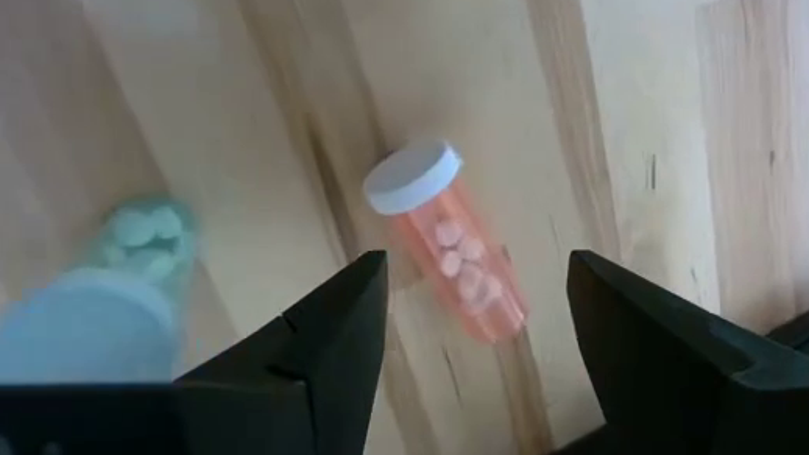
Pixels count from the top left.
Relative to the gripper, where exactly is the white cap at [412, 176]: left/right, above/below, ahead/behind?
0.020 m left, 0.004 m up, 0.053 m forward.
